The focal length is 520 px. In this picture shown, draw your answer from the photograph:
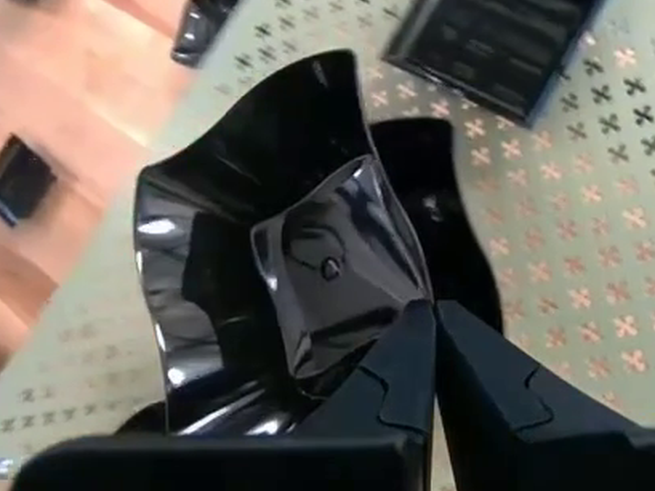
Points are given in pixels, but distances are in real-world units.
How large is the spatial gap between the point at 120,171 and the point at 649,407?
1.364ft

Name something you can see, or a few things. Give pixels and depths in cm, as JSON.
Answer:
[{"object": "flat square plate", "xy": [508, 23], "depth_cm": 17.1}, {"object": "glossy black wavy-edged plate", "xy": [276, 255], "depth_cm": 16.4}]

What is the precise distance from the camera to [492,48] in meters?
0.17

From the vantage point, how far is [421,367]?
0.07m

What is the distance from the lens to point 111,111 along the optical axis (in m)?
0.46

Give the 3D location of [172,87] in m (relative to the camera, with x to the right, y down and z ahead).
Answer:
(-0.126, -0.131, 0.440)

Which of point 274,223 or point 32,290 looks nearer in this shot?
point 274,223

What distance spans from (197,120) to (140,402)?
0.12 meters

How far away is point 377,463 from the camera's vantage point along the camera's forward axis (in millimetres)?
35

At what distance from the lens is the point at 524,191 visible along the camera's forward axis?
0.17 metres

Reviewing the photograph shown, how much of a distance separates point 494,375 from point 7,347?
49.5 cm

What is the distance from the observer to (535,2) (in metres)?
0.17

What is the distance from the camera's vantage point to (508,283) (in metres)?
0.17

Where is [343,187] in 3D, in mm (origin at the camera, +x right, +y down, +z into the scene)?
(5, -17, 149)

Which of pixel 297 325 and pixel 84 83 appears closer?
pixel 297 325

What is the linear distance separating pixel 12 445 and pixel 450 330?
9.16 inches

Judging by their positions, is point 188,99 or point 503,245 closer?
point 503,245

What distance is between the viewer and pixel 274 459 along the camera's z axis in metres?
0.04
